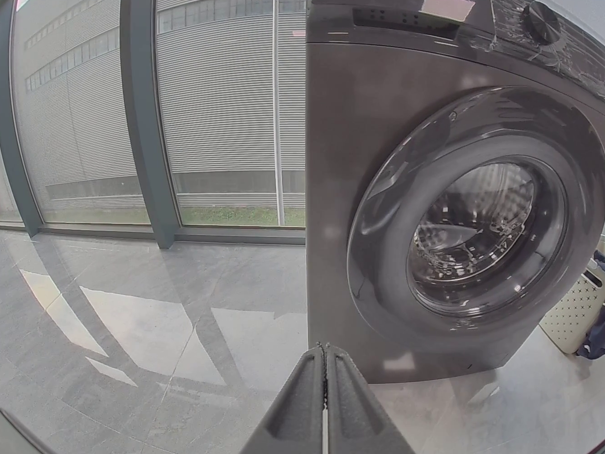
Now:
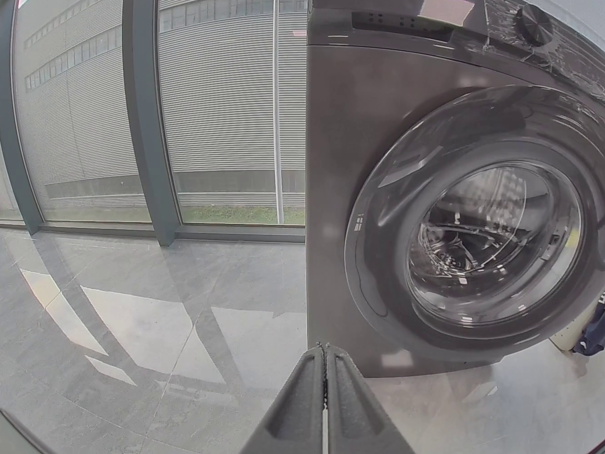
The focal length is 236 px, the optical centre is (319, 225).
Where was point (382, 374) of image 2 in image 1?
[385, 380]
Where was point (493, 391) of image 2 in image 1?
[495, 392]
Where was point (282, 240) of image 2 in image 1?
[283, 242]
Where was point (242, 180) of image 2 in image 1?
[242, 181]
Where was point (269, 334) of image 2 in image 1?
[270, 337]
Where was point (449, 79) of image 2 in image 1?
[453, 79]
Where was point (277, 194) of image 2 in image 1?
[277, 195]
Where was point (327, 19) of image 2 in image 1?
[327, 15]
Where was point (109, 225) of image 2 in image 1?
[110, 227]
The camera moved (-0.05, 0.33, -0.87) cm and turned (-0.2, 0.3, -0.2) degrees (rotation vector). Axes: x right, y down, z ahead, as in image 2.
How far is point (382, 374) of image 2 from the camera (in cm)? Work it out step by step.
Match in image 1: (385, 380)
Lens distortion: too large to triangulate
Depth ≈ 55.2 cm
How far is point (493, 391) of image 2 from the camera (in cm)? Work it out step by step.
Match in image 1: (495, 392)
Lens distortion: too large to triangulate
Depth ≈ 48.7 cm
